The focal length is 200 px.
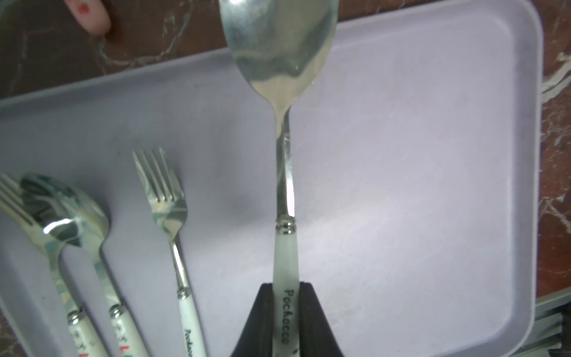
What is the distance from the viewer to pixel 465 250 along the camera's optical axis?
6.51 inches

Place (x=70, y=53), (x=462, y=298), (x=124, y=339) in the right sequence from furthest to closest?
(x=462, y=298)
(x=124, y=339)
(x=70, y=53)

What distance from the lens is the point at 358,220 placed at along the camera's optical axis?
152 millimetres

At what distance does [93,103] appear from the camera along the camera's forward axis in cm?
12.2

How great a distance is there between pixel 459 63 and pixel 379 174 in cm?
8.9

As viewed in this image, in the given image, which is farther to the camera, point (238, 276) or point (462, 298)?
point (462, 298)

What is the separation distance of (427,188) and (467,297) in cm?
10.6

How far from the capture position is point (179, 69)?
12.2cm

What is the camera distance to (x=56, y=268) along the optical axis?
135 mm

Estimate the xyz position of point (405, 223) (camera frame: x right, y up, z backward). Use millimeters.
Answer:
(94, -34, -156)

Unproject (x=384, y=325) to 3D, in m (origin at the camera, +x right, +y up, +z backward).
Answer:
(0.086, -0.119, -0.171)

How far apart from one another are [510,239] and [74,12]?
33.6 cm

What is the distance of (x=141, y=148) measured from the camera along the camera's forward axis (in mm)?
130

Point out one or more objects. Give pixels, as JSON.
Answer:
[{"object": "spoon", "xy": [284, 173]}]

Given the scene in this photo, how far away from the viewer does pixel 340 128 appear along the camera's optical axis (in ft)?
0.46

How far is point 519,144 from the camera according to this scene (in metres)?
0.15

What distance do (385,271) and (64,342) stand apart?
25.0cm

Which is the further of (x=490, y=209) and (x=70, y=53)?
(x=490, y=209)
